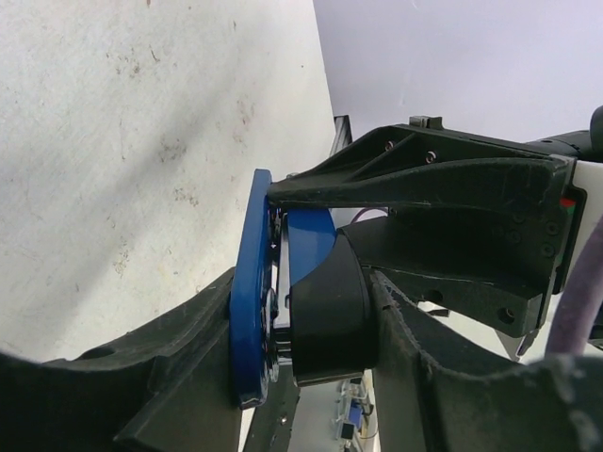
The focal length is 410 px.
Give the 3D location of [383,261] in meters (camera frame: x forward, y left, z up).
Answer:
(0.192, -0.039, -0.017)

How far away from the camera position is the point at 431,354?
7.2 centimetres

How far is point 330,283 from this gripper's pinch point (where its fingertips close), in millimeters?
18

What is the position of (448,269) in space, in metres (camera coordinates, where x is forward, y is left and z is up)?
(0.183, -0.067, -0.020)

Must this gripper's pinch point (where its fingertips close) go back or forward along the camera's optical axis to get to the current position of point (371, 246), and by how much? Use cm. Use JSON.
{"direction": "forward", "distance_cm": 5.4}

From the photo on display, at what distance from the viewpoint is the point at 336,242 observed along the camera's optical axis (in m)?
0.161

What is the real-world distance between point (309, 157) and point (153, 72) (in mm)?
309

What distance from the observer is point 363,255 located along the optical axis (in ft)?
0.644

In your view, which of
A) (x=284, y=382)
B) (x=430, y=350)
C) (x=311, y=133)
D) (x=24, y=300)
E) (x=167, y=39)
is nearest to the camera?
(x=430, y=350)

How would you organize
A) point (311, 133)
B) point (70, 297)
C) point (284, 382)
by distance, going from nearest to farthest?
point (70, 297) < point (284, 382) < point (311, 133)

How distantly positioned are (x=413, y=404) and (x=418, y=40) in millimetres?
607

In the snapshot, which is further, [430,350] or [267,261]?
[267,261]

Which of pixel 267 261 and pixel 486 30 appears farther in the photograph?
pixel 486 30

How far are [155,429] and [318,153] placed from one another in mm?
534

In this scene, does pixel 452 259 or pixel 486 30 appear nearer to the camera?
pixel 452 259

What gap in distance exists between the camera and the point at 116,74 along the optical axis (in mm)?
215

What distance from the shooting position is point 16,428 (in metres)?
0.042

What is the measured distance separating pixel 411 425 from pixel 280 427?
0.455m

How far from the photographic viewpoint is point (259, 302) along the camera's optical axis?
0.119 m

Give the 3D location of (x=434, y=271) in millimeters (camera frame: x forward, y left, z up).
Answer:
(182, -61, -21)

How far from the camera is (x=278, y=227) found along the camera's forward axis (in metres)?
0.183

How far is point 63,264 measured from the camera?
19.1cm

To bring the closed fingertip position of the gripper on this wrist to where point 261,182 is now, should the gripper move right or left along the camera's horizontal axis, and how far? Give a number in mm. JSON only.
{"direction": "left", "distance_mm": 22}

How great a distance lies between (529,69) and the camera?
22.13 inches

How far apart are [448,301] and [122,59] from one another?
20.6 cm

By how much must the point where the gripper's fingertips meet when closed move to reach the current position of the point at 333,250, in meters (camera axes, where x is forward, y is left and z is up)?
(0.005, -0.009, 0.010)

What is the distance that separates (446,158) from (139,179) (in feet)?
0.546
